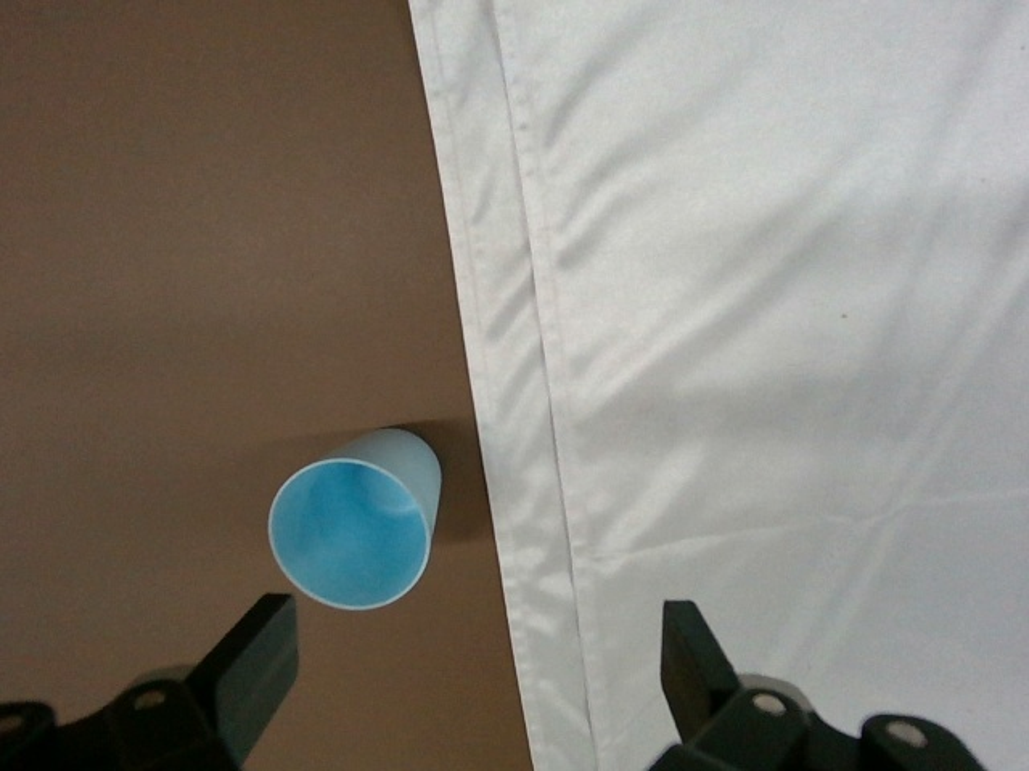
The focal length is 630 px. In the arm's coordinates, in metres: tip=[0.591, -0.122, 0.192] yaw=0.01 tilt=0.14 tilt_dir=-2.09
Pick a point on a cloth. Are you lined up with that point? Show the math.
Cloth: at (772, 322)
Where the gripper would land: (524, 431)
Error right in the picture ≈ 0.133 m
Error up in the picture ≈ 0.060 m
Picture right, in the arm's axes = (cos(yaw), sin(yaw)) = (cos(0.01), sin(0.01)) = (1.000, 0.010)
Picture up, in the arm's axes = (-sin(yaw), cos(yaw)) = (-0.010, 1.000)
Move = error right × picture right + error up × picture up = 0.133 × (1.000, 0.010) + 0.060 × (-0.010, 1.000) = (0.132, 0.061) m
New position = tip + move = (0.591, -0.122) + (0.132, 0.061) = (0.723, -0.061) m
Distance to move = √(0.132² + 0.061²) = 0.145 m
Lined up (within 0.02 m)? 0.145 ≥ 0.02, so no
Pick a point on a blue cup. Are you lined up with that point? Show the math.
Blue cup: at (357, 521)
Where the gripper would land: (524, 431)
Error right in the picture ≈ -0.095 m
Error up in the picture ≈ -0.049 m
Picture right, in the arm's axes = (cos(yaw), sin(yaw)) = (cos(0.01), sin(0.01)) = (1.000, 0.010)
Picture up, in the arm's axes = (-sin(yaw), cos(yaw)) = (-0.010, 1.000)
Move = error right × picture right + error up × picture up = -0.095 × (1.000, 0.010) + (-0.049) × (-0.010, 1.000) = (-0.095, -0.050) m
New position = tip + move = (0.591, -0.122) + (-0.095, -0.050) = (0.496, -0.172) m
Distance to move = √((-0.095)² + (-0.050)²) = 0.107 m
Lined up (within 0.02 m)? 0.107 ≥ 0.02, so no
